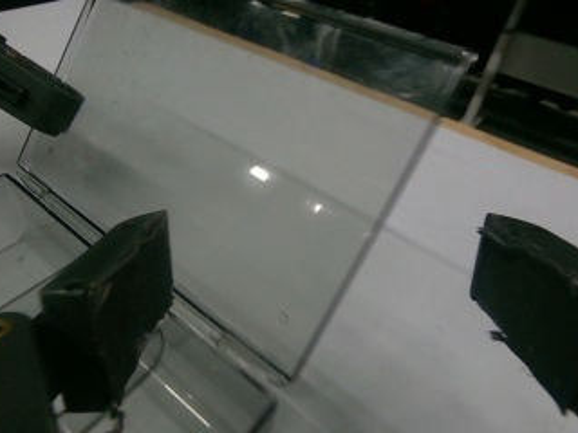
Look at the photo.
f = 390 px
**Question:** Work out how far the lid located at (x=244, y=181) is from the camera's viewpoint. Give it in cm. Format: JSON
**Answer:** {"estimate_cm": 17.3}

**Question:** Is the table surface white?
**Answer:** Yes, the table surface is white.

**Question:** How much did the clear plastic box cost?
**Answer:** I can't tell what the box cost from a photo.

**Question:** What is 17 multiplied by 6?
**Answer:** 17 multiplied by 6 is 102.

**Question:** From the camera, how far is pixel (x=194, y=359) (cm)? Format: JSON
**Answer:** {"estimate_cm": 18.0}

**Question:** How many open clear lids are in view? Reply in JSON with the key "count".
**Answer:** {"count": 1}

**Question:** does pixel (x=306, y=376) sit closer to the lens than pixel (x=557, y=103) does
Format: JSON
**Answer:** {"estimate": true}

